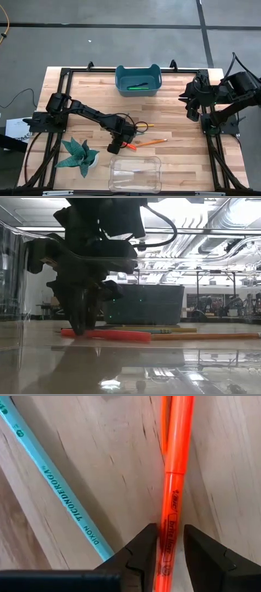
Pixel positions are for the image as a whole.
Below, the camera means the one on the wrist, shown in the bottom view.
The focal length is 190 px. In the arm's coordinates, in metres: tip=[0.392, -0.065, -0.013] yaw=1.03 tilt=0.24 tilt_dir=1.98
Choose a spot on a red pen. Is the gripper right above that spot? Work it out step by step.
Red pen: at (173, 488)
Going straight down, the gripper lands at: (173, 533)
Error right in the picture ≈ -0.003 m
Error up in the picture ≈ 0.028 m
Picture right, in the arm's axes = (cos(yaw), sin(yaw)) = (cos(1.03), sin(1.03)) = (0.515, 0.857)
Picture up, in the arm's axes = (-sin(yaw), cos(yaw)) = (-0.857, 0.515)
Move = error right × picture right + error up × picture up = -0.003 × (0.515, 0.857) + 0.028 × (-0.857, 0.515) = (-0.026, 0.012) m
New position = tip + move = (0.392, -0.065) + (-0.026, 0.012) = (0.366, -0.053) m
Length of the move = √((-0.026)² + 0.012²) = 0.029 m
Lined up (within 0.02 m)? 0.029 ≥ 0.02, so no
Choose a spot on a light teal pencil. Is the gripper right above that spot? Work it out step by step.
Light teal pencil: at (51, 476)
Going straight down, the gripper lands at: (173, 533)
Error right in the picture ≈ -0.061 m
Error up in the picture ≈ 0.034 m
Picture right, in the arm's axes = (cos(yaw), sin(yaw)) = (cos(1.03), sin(1.03)) = (0.515, 0.857)
Picture up, in the arm's axes = (-sin(yaw), cos(yaw)) = (-0.857, 0.515)
Move = error right × picture right + error up × picture up = -0.061 × (0.515, 0.857) + 0.034 × (-0.857, 0.515) = (-0.061, -0.035) m
New position = tip + move = (0.392, -0.065) + (-0.061, -0.035) = (0.331, -0.100) m
Length of the move = √((-0.061)² + (-0.035)²) = 0.070 m
Lined up (within 0.02 m)? 0.070 ≥ 0.02, so no
